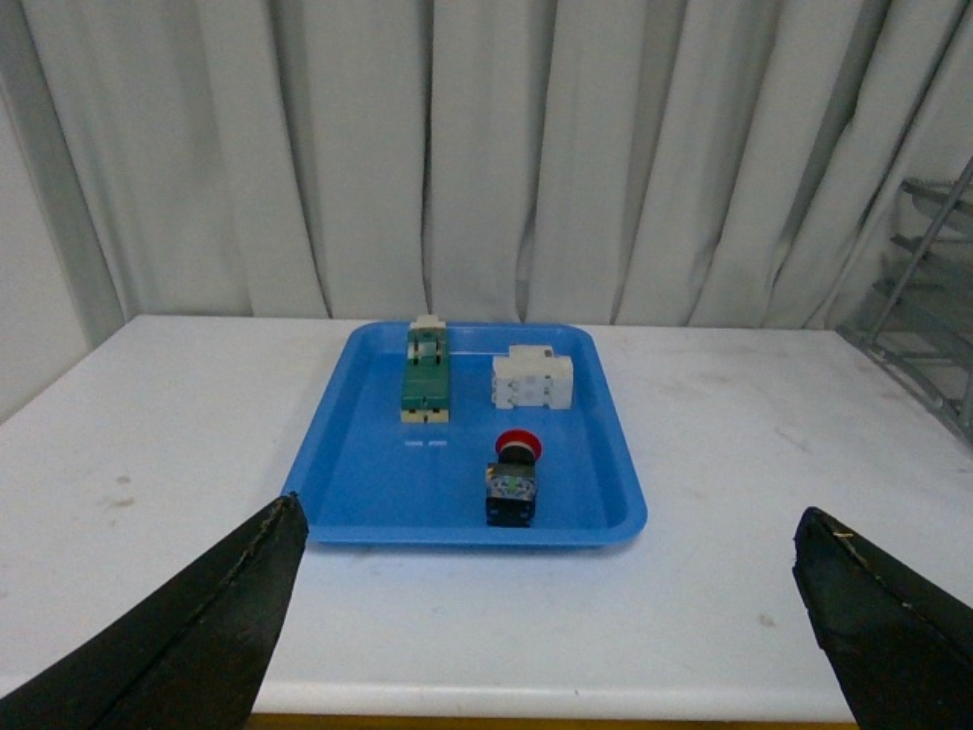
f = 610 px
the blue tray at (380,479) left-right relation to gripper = left
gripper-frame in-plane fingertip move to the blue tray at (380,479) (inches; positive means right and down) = [-3.7, 10.0]
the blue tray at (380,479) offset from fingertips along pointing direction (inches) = 12.2
